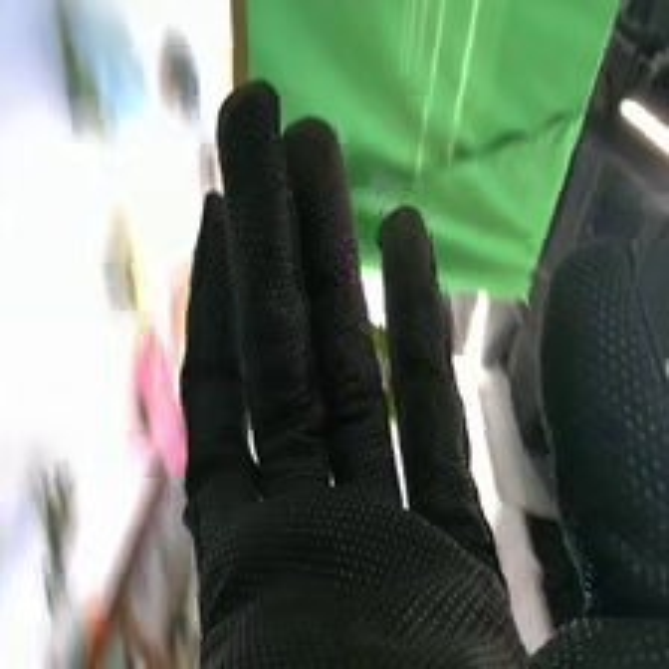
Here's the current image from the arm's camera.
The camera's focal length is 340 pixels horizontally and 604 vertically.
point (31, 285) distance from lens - 0.17 meters.
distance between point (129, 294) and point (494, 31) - 1.50 meters.
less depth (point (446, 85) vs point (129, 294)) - Point (129, 294).
